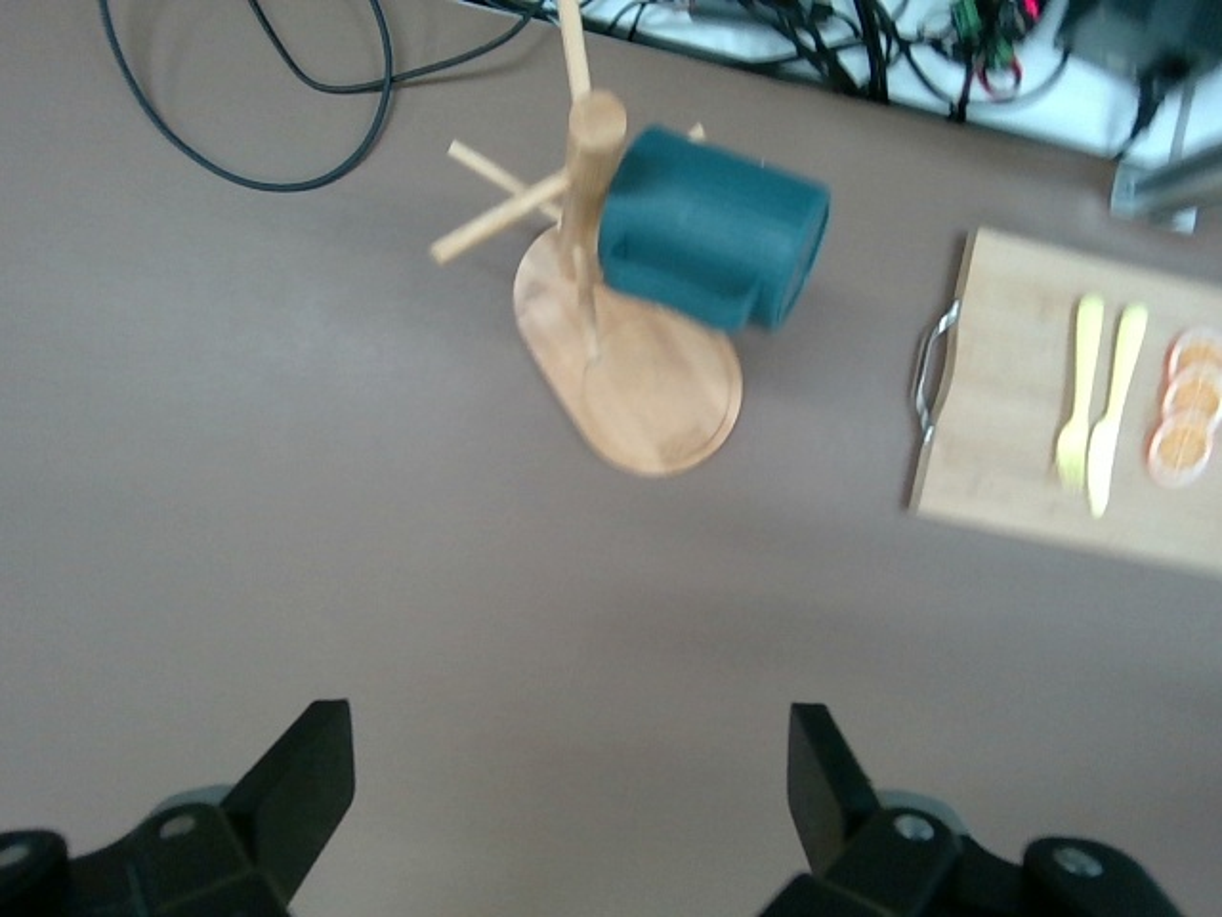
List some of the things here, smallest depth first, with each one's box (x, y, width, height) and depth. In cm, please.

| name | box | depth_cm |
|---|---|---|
| teal mug | [598, 126, 231, 205] | 33.5 |
| wooden mug tree | [432, 0, 311, 476] | 59.3 |
| wooden cutting board | [911, 229, 311, 348] | 61.5 |
| yellow knife | [1086, 304, 62, 216] | 61.7 |
| yellow fork | [1056, 294, 48, 199] | 61.8 |
| orange slice | [1148, 411, 64, 76] | 62.8 |

